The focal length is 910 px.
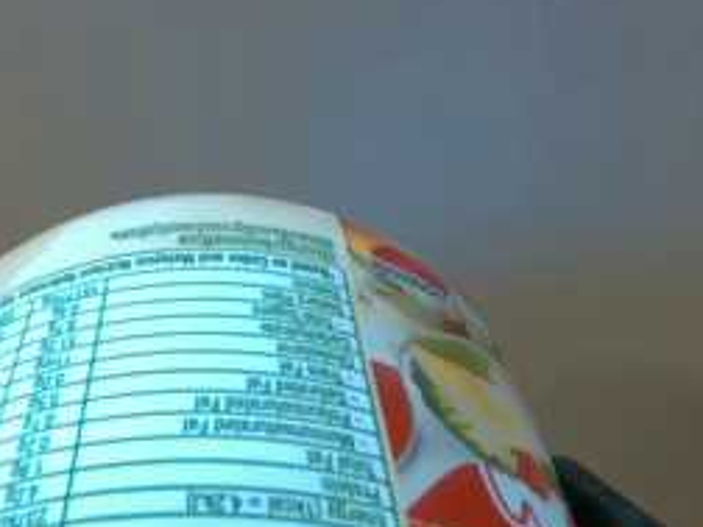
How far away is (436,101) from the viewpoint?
0.537ft

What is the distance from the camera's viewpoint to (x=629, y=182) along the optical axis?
0.167m

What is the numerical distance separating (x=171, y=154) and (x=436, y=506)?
123 millimetres

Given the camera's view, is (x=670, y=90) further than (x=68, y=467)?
Yes

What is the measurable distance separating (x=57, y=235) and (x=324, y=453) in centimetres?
3.8

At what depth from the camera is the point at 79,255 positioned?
8.5cm

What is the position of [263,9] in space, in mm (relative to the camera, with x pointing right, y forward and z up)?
(-16, 159, 46)

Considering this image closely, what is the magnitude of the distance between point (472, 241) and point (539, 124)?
0.027m

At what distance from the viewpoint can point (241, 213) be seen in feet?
0.296

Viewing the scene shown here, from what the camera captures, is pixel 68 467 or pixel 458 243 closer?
pixel 68 467

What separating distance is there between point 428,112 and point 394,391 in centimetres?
9.7

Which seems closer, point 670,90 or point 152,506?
point 152,506

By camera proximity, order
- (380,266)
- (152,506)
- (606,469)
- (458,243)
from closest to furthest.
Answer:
1. (152,506)
2. (380,266)
3. (458,243)
4. (606,469)

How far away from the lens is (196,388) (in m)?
0.071

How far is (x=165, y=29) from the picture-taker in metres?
0.164

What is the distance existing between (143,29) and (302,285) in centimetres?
10.0

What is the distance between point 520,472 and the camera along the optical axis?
0.079 metres

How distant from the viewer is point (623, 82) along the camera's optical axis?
0.157m

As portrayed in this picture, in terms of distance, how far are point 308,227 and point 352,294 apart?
1.0cm

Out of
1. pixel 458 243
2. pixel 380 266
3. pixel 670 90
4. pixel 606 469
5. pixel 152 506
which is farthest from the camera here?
pixel 606 469

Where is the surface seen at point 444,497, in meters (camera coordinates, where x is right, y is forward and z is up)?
(0.007, 0.071, -0.017)

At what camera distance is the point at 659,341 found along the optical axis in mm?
184

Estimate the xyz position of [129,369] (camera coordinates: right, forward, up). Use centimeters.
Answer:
(-1.8, 7.3, -0.9)
